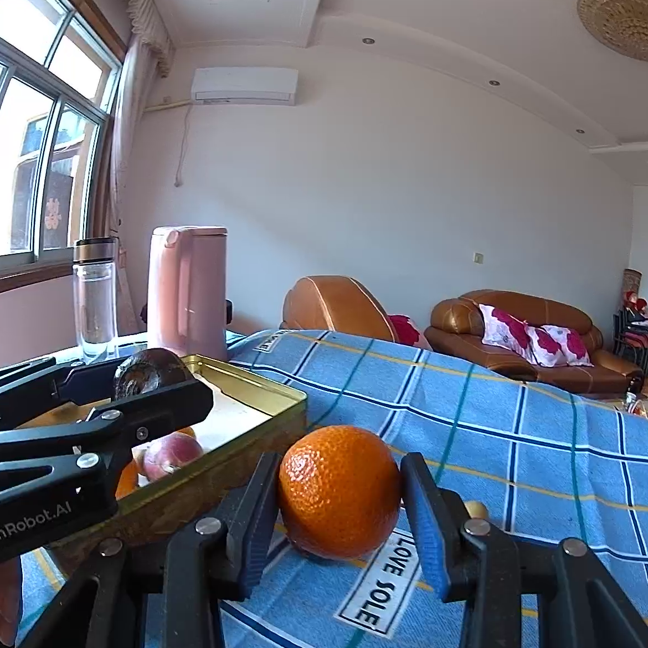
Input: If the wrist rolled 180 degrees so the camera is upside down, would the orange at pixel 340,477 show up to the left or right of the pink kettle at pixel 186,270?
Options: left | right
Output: left
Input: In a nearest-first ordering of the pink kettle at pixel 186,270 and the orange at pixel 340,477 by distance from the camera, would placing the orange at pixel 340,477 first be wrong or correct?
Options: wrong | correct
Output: correct
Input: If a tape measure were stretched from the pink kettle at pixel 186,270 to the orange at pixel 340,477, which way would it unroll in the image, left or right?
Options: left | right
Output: right
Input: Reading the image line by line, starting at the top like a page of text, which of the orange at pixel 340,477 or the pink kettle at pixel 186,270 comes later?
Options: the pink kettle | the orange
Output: the orange
